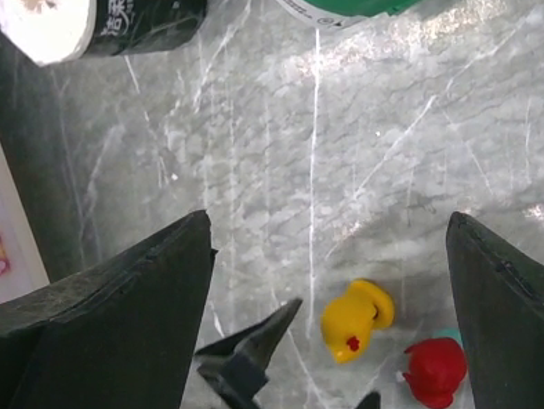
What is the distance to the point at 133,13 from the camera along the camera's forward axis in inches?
13.61

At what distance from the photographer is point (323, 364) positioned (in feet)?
1.459

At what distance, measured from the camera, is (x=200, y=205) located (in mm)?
471

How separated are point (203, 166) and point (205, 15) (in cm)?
12.0

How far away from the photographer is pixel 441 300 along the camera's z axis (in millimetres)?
359

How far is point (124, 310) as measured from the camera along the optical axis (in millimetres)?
97

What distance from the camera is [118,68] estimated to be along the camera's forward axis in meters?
0.479

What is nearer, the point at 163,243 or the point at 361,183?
the point at 163,243

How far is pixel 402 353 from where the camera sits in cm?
39.3

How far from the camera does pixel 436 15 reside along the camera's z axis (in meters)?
0.297

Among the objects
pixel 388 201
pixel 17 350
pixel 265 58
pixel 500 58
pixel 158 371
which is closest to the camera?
pixel 17 350

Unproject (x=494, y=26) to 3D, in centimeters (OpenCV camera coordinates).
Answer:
(12.3, -9.8, 28.0)

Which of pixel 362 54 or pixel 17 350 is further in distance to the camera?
pixel 362 54

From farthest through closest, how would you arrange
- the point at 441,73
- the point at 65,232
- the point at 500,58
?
the point at 65,232
the point at 441,73
the point at 500,58

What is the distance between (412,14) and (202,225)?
0.225m

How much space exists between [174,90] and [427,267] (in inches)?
9.56

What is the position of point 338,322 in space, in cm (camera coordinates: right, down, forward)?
(4.4, 7.5, 35.2)

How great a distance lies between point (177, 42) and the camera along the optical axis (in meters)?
0.409

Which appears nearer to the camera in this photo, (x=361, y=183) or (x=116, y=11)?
(x=116, y=11)

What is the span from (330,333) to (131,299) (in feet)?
0.885

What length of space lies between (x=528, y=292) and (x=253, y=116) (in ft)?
1.096

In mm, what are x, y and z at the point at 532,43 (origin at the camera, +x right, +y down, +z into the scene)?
(140, -86, 271)

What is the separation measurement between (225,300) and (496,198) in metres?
0.264
